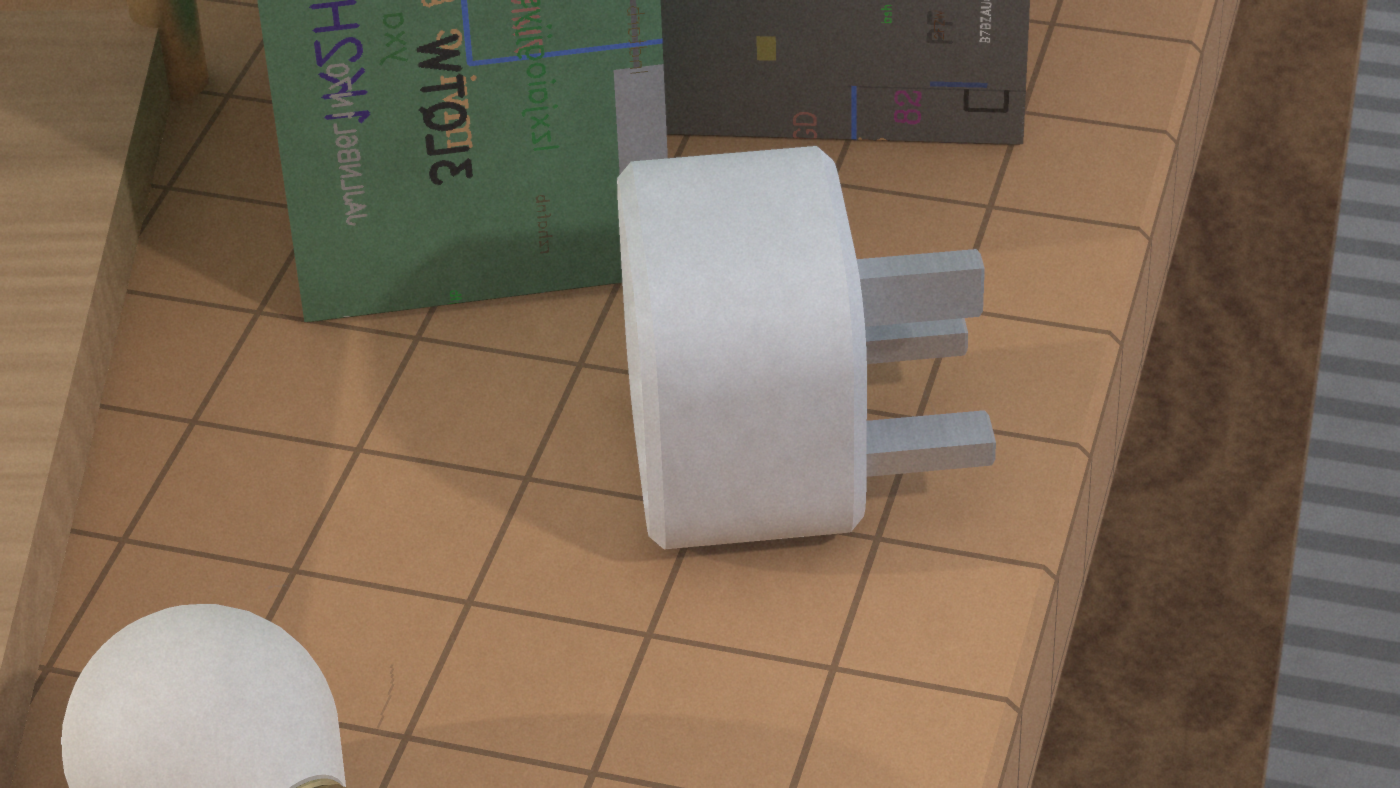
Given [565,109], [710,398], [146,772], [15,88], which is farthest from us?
[15,88]

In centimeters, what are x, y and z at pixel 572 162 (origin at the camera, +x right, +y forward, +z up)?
(-1.8, 44.1, 3.2)

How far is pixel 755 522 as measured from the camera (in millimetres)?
405

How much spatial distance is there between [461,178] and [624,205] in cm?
4.6

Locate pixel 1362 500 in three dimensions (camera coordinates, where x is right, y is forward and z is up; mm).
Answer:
(339, 1623, -54)

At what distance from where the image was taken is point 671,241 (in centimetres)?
39.3

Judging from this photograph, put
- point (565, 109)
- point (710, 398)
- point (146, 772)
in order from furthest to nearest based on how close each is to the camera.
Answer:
point (565, 109)
point (710, 398)
point (146, 772)

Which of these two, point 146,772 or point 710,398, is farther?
point 710,398

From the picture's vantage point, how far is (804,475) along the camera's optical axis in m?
0.40

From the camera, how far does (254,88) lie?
1.630 ft

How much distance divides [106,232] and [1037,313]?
13.2 centimetres

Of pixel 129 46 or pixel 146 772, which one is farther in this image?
pixel 129 46

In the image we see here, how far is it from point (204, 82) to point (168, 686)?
0.16m

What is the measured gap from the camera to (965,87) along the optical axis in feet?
1.55

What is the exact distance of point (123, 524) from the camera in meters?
0.42

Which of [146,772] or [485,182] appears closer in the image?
[146,772]

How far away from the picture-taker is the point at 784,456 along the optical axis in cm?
39.7

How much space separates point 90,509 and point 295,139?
57 millimetres

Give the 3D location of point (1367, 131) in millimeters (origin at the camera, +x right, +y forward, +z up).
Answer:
(390, 1857, 153)

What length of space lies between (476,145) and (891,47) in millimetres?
69

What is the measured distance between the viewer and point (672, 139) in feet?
1.59

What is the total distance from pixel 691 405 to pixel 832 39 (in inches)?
3.85

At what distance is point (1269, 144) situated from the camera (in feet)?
2.84
